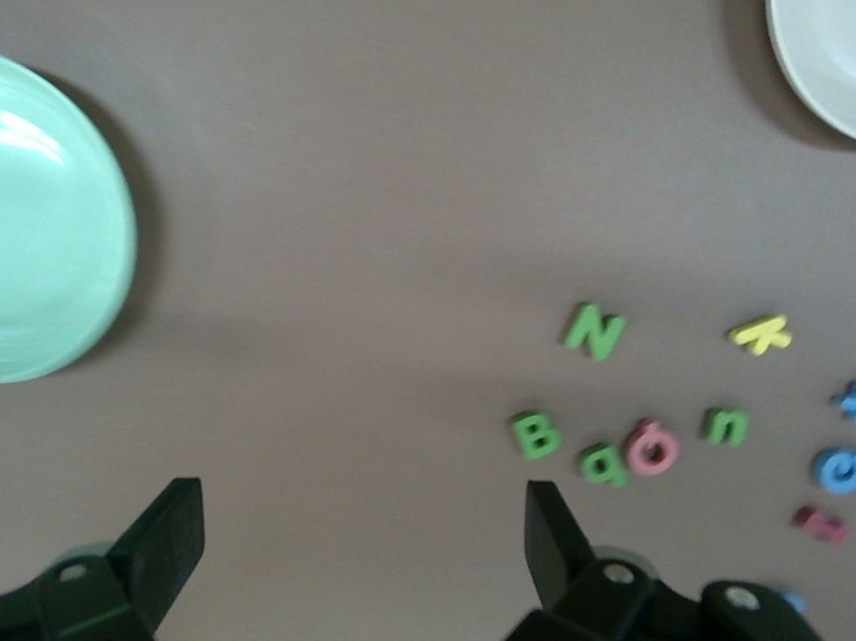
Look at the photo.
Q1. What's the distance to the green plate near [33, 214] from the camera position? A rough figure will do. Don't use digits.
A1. Thirty-five centimetres.

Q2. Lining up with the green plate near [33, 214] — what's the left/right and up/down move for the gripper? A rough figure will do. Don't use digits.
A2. Left by twenty-two centimetres; up by ten centimetres.

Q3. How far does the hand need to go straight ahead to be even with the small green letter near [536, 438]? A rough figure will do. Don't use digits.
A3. Twenty-two centimetres.

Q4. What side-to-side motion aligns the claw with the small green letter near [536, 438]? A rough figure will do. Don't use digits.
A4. Right by ten centimetres.

